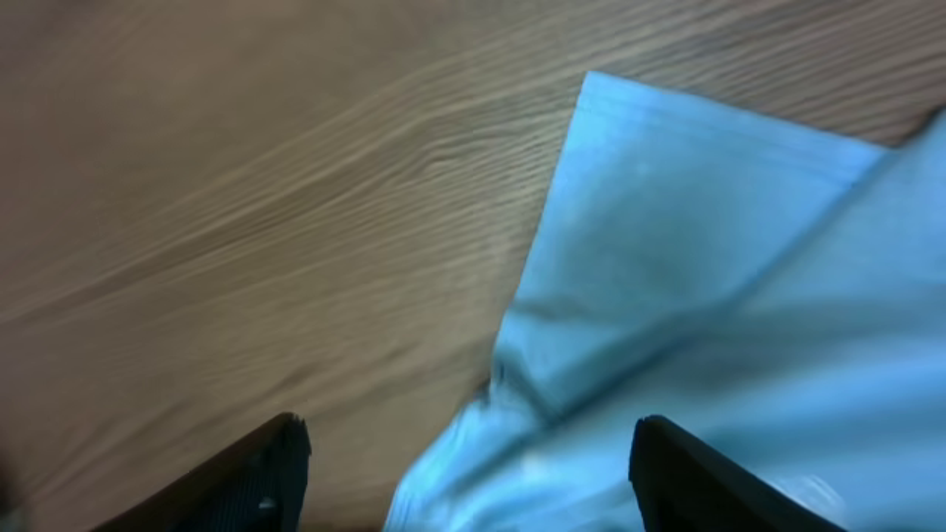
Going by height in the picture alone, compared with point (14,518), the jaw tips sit higher.
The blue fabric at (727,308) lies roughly 6.0 in from the fingertips.
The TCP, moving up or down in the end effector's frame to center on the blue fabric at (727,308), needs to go 1.1 in down.
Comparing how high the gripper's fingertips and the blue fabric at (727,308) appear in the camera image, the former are lower.
